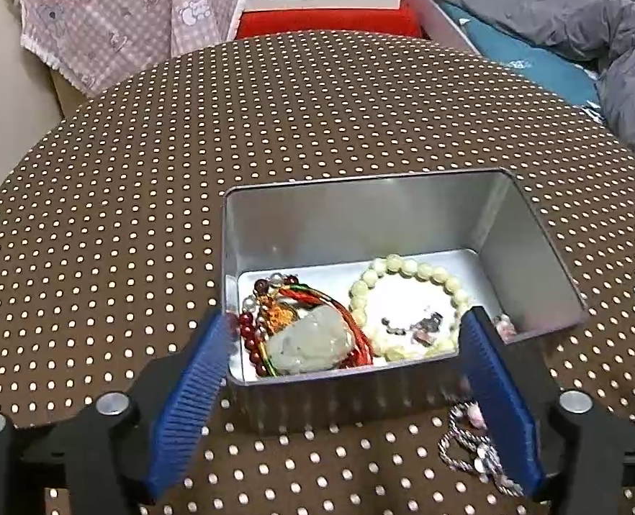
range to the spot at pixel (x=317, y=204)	210 millimetres
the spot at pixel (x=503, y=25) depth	1101 millimetres
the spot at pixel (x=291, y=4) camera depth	1312 millimetres
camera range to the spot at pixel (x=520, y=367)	84 millimetres
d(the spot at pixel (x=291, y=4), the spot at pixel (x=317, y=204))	1373 millimetres
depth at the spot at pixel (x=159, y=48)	939 millimetres
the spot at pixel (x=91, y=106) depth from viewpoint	346 millimetres
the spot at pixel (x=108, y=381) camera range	202 millimetres
